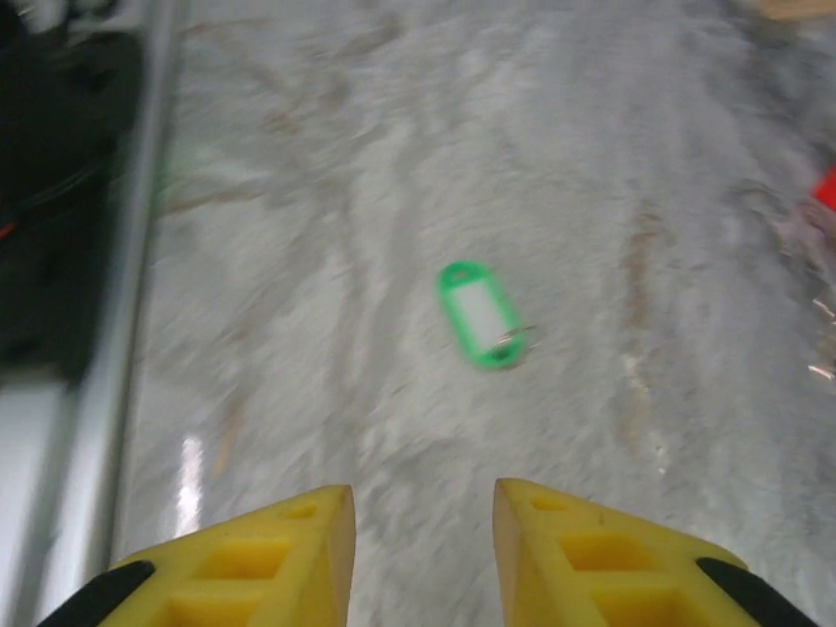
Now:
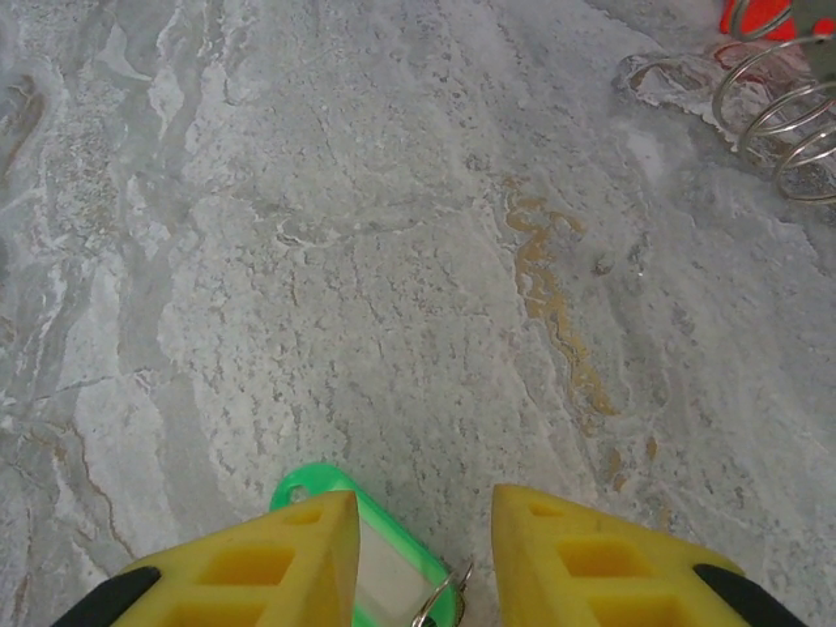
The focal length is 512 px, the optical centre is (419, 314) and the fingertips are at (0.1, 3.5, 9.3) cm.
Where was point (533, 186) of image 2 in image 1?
[659, 210]
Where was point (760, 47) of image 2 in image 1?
[829, 214]
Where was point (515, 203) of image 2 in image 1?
[643, 213]
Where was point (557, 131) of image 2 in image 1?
[687, 192]
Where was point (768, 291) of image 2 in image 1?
[762, 323]
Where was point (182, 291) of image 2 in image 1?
[440, 156]
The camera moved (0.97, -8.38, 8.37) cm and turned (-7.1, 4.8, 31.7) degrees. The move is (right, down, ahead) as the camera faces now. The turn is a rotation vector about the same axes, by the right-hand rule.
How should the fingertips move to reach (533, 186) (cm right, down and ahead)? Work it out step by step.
Same point in image 1: (659, 210)
Lens distortion: small
With the camera's turn undone = (659, 210) rotated by (7.1, -4.8, -31.7) degrees = (513, 46)
Shift in y = 46 − 186 = -140 px
Pixels from centre = 46 − 314 = -268 px
Depth = (focal length × move down − pixels from centre × move ahead) ÷ shift = (512 × (-8.38) − (-268) × 8.37) ÷ (-140) = (-4290.56 − (-2243.16)) ÷ (-140) = -2047.4 ÷ (-140) = 14.6 cm
Right of the camera = (x − centre x) × depth ÷ focal length = (533 − 419) × 14.6 ÷ 512 = 3.3 cm
Down from the camera = (y − centre y) × depth ÷ focal length = (186 − 314) × 14.6 ÷ 512 = -3.6 cm
From the fingertips = (right, down, depth) − fingertips = (3.3, -3.6, 14.6) − (0.1, 3.5, 9.3) = (3.2, -7.1, 5.3) cm
Between the fingers? no
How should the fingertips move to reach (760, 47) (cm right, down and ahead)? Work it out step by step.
Same point in image 1: (829, 214)
Lens distortion: small
With the camera's turn undone = (829, 214) rotated by (7.1, -4.8, -31.7) degrees = (657, -36)
Shift in x = 657 − 760 = -103 px
Pixels from centre = 657 − 419 = 238 px
Depth = (focal length × move right − pixels from centre × move ahead) ÷ shift = (512 × 0.97 − 238 × 8.37) ÷ (-103) = (496.64 − 1992.06) ÷ (-103) = -1495.42 ÷ (-103) = 14.5 cm
Right of the camera ≈ 9.8 cm
Down from the camera ≈ -7.7 cm
From the fingertips = (right, down, depth) − fingertips = (9.8, -7.7, 14.5) − (0.1, 3.5, 9.3) = (9.7, -11.2, 5.2) cm
Between the fingers? no
